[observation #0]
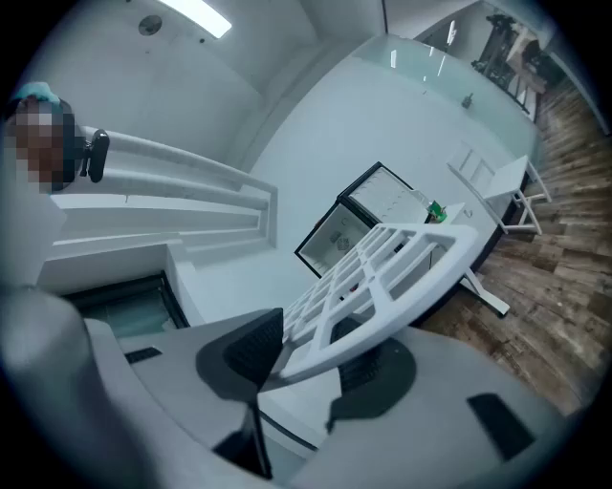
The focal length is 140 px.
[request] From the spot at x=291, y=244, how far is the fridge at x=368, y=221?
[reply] About 97.1 cm.
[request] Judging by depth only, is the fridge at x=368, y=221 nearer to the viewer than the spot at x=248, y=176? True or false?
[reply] True.
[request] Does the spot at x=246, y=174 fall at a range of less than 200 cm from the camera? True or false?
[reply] True.
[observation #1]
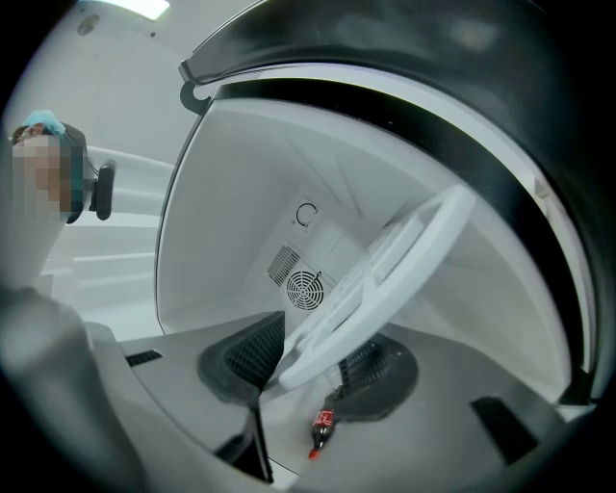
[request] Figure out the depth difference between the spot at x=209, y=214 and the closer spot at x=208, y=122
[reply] About 6.9 cm.
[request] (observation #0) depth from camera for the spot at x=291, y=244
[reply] About 151.1 cm.
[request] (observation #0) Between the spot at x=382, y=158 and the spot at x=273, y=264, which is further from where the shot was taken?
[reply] The spot at x=273, y=264.
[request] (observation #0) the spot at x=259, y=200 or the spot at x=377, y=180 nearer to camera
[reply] The spot at x=377, y=180.
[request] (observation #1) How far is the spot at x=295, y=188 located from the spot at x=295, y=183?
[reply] About 1.1 cm.
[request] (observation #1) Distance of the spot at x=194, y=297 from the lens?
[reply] About 23.8 cm.
